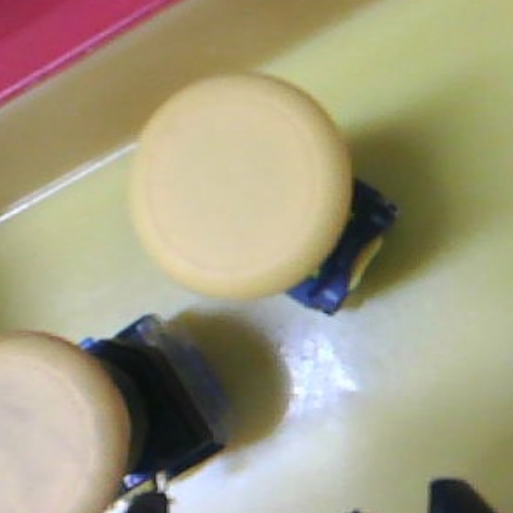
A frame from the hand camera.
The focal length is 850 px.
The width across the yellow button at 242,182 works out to 4 centimetres.
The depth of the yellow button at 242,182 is 14 centimetres.
